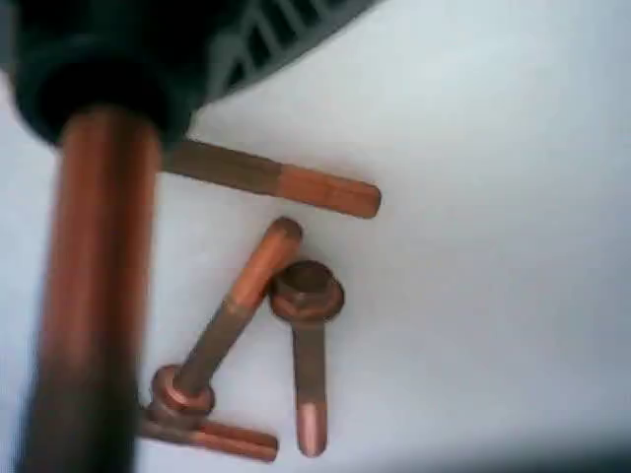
| pixel (341,451) observed depth | 18.9 cm |
